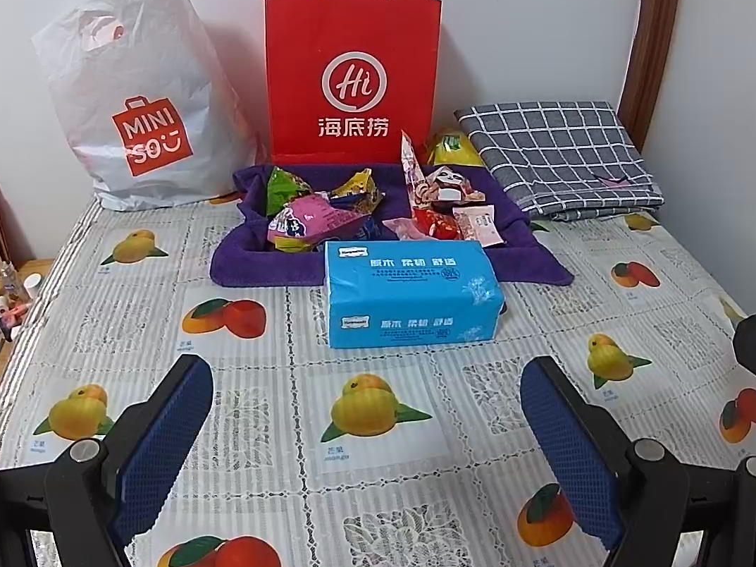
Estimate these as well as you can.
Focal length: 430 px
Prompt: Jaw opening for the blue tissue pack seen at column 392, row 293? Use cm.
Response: 9.5 cm

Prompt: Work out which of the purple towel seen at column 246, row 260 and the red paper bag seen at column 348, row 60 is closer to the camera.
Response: the purple towel

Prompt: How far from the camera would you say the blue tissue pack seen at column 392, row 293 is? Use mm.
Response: 356 mm

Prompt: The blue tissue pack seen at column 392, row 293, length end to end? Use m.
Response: 0.150 m

